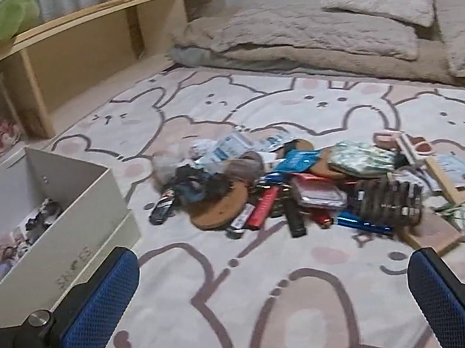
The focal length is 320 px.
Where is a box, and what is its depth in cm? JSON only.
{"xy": [96, 221], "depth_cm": 34.6}
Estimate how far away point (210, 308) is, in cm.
33.1
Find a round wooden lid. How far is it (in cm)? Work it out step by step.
Pixel: (205, 214)
Edges: (192, 223), (248, 192)
Size in the image = √((248 − 192)² + (223 − 192)²) = 64 px
True size ≈ 9.6 cm
Distance = focal length × true size ÷ size in the image = 320 × 9.6 ÷ 64 = 48.0 cm
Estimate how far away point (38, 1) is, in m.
0.77
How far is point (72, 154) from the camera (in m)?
0.63
